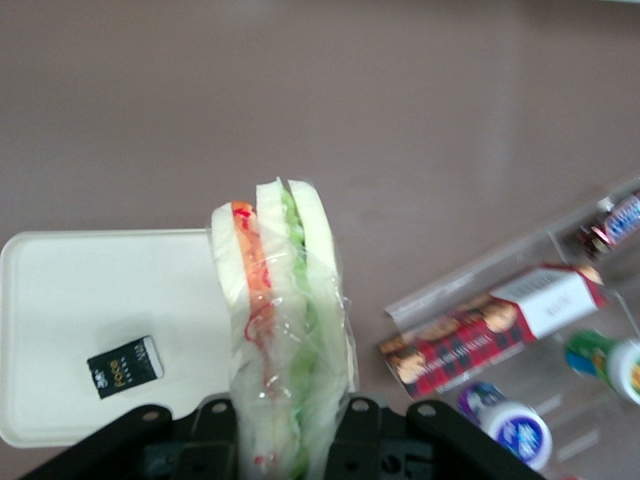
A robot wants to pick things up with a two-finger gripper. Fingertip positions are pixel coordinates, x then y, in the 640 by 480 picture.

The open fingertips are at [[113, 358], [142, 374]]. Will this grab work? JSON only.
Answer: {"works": false, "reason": "too_narrow"}

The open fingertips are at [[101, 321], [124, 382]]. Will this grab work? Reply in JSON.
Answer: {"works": false, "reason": "finger_hits_object"}

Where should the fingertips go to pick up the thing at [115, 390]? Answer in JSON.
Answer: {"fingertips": [[120, 337], [139, 392]]}

